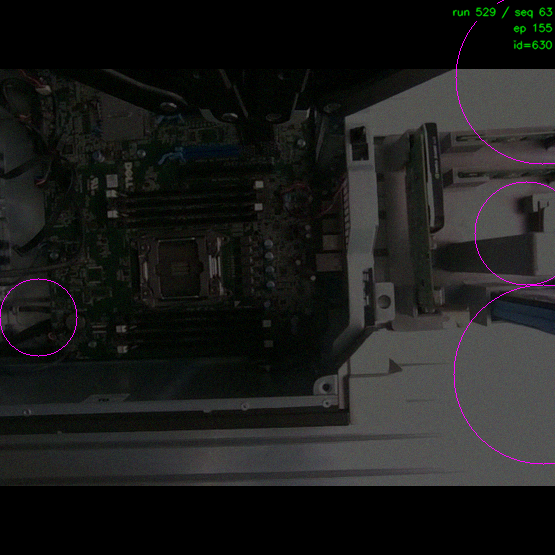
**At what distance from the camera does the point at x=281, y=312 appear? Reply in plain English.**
The point at x=281, y=312 lies at roughly 363 millimeters from the camera.

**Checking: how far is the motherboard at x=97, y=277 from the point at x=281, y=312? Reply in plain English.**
The vector from the motherboard at x=97, y=277 to the point at x=281, y=312 has a length of 197 millimeters.

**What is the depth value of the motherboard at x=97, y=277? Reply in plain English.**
The camera depth at the motherboard at x=97, y=277 is 368 millimeters.

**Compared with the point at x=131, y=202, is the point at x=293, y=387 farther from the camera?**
no

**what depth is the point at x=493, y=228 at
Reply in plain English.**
From the viewpoint of this photo, the point at x=493, y=228 is 364 millimeters away.

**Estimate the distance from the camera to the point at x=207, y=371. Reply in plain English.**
From the viewpoint of this photo, the point at x=207, y=371 is 324 millimeters away.

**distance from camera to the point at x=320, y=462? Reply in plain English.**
Seen from the camera, the point at x=320, y=462 lies at a depth of 390 millimeters.

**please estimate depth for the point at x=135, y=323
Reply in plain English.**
Along the camera's viewing axis, the point at x=135, y=323 is 364 millimeters out.

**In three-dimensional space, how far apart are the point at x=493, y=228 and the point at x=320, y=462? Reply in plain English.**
The Euclidean distance from the point at x=493, y=228 to the point at x=320, y=462 measures 311 millimeters.

